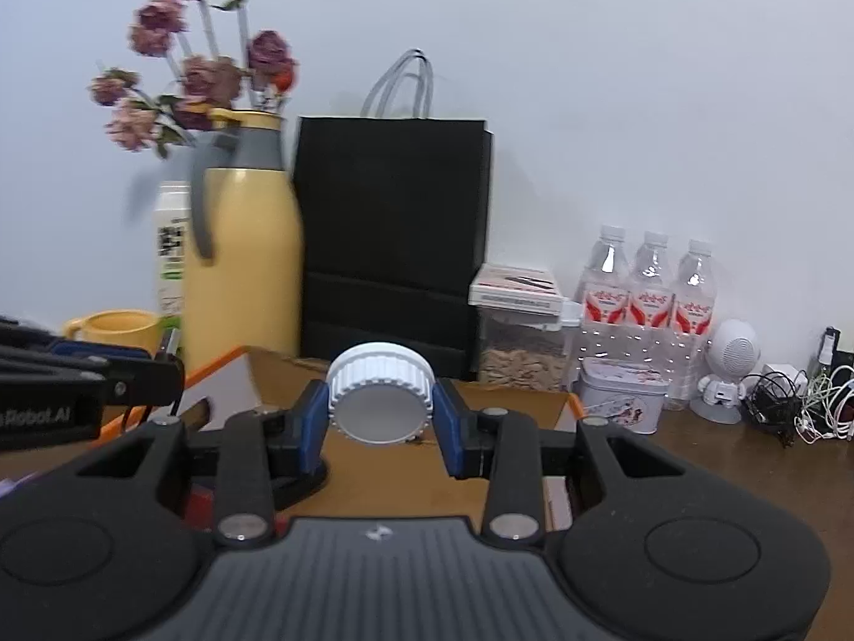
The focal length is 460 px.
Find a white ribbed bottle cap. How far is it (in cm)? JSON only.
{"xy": [381, 384], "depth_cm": 13.7}
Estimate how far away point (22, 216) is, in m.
0.985
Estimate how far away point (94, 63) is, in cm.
81.6
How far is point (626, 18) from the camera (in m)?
0.496
